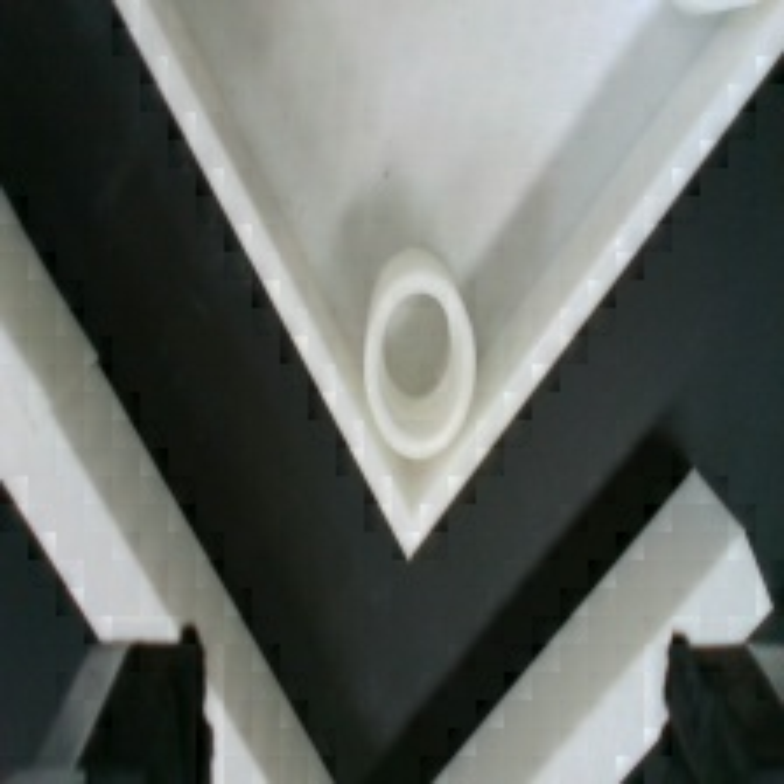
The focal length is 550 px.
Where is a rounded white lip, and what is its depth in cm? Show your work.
Position in the image: (418, 428)
Edge pixels: (365, 353), (474, 353)
Size in the image = 474 - 365 = 109 px
Physical size: about 3.7 cm
Distance = focal length * physical size / size in the image = 550 * 3.7 / 109 = 18.7 cm
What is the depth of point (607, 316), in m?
0.217
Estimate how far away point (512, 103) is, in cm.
20.2
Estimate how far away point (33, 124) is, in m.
0.193
